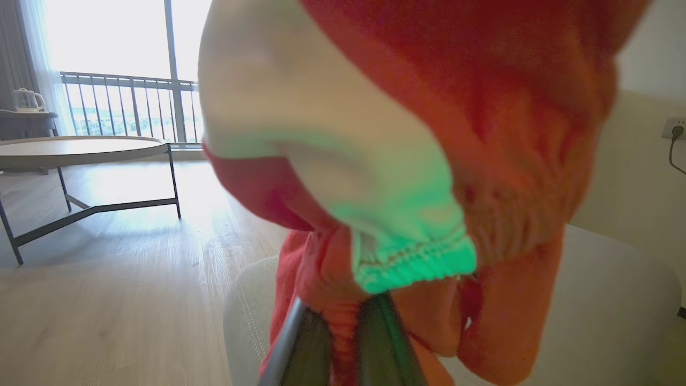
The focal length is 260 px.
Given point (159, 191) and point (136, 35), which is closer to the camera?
point (159, 191)

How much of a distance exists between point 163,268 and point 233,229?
0.412 metres

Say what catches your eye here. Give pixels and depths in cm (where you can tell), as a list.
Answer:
- seat [606,301]: 42.1 cm
- round low table [81,149]: 109.1 cm
- clothing [509,108]

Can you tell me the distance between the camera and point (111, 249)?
1202 millimetres

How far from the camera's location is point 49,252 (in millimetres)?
1131

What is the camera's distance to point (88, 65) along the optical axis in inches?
105.68

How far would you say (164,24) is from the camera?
2914 millimetres

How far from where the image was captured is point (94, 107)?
262.9 cm

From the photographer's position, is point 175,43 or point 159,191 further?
point 175,43

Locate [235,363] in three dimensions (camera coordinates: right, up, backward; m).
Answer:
(-0.159, -0.260, -0.395)

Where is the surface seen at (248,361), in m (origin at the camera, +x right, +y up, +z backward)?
(-0.126, -0.231, -0.357)

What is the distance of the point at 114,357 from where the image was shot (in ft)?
2.230

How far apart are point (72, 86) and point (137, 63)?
0.671 metres

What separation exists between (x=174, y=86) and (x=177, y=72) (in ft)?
0.545

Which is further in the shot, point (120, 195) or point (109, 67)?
point (109, 67)

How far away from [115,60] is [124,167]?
1272mm

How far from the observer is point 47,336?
721 mm

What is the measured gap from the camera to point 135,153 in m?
1.185
